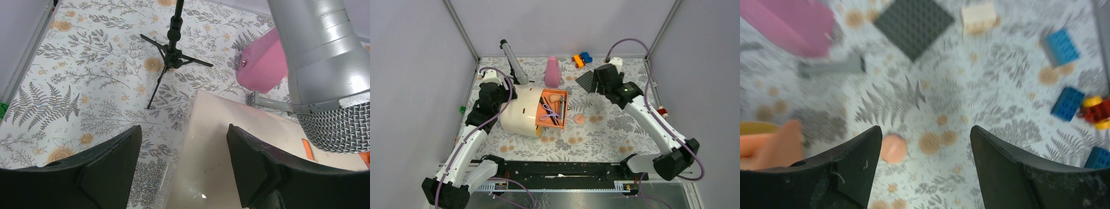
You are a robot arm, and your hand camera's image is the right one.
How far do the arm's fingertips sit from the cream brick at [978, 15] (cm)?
31.5 centimetres

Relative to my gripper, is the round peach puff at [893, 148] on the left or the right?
left

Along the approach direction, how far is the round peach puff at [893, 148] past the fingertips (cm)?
9.6 centimetres

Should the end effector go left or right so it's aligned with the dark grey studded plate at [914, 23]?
left

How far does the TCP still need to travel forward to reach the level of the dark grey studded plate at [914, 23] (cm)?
30.7 centimetres

